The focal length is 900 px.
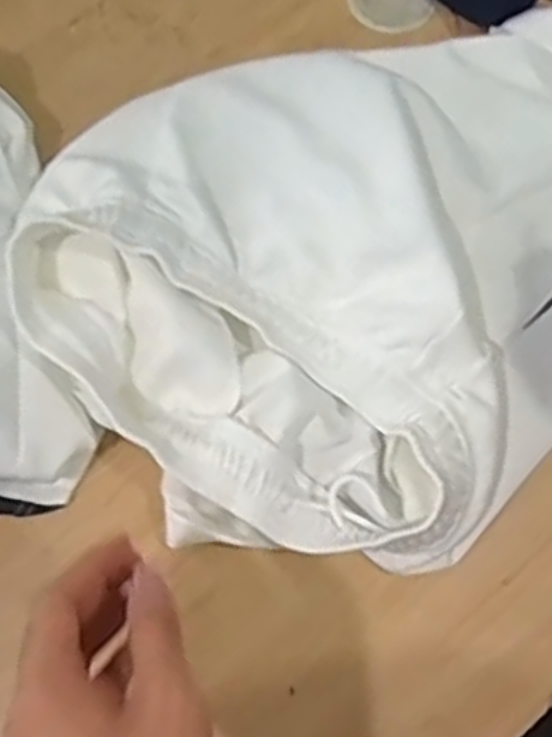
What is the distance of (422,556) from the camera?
0.533m

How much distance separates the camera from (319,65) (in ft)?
2.004

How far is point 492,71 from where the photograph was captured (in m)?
0.633

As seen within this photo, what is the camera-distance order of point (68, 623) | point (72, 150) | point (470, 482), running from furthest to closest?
point (72, 150) > point (470, 482) > point (68, 623)

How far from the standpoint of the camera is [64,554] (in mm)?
556

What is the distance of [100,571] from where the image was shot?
426 mm

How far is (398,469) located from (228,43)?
1.133ft

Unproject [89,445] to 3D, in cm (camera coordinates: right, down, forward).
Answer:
(-11.2, 4.6, 55.0)

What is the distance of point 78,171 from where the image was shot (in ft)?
1.938

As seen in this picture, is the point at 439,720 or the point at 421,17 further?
the point at 421,17

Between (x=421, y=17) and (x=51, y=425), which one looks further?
(x=421, y=17)

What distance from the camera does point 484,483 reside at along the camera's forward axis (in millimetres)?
523

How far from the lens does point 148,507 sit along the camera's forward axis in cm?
56.4

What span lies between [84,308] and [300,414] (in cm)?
14.8

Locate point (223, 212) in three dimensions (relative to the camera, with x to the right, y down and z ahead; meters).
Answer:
(-0.034, -0.103, 0.602)

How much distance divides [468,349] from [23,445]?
10.49 inches

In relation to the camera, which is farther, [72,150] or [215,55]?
[215,55]

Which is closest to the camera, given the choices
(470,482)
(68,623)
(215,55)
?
(68,623)

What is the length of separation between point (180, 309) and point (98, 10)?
0.285m

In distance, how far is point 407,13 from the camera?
68.3 centimetres

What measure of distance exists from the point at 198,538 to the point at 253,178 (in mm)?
236

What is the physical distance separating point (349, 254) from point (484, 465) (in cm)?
15.5

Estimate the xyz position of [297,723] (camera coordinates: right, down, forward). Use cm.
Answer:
(1.2, 20.6, 52.3)
